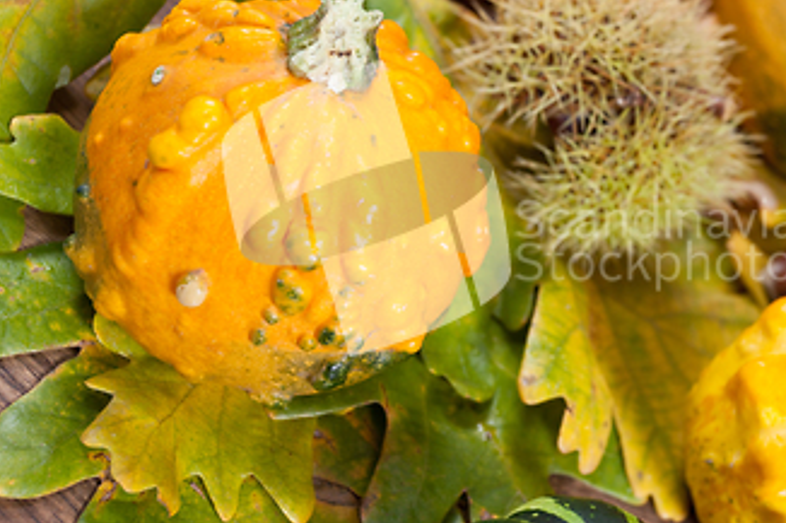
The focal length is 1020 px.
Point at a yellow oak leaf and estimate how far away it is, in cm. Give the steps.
Pixel: (632, 362)
Edge pixels: (635, 492), (661, 254)
Size in pixels = √((661 - 635)² + (492 - 254)²) = 239 px
Actual size ≈ 6.7 cm
Depth = focal length · actual size / size in pixels = 1020 · 6.7 / 239 = 28.6 cm
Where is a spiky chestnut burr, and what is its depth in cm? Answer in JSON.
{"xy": [608, 104], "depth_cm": 27.1}
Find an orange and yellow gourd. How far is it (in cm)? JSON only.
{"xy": [189, 215], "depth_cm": 19.9}
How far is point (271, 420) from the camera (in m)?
0.235
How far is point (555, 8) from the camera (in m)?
0.273
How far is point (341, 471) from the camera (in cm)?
24.6
